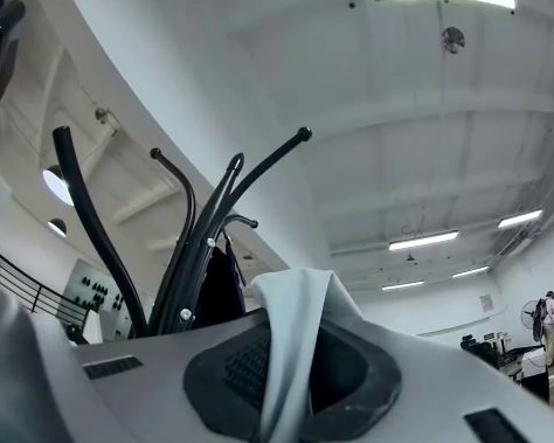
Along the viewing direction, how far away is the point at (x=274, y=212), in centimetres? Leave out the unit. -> 170
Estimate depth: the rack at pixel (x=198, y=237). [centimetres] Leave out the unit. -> 23
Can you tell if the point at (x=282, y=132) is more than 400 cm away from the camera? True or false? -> false
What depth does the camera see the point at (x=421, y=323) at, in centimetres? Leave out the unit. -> 375
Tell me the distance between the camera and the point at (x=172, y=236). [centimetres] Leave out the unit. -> 470
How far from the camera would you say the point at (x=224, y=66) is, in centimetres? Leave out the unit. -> 138
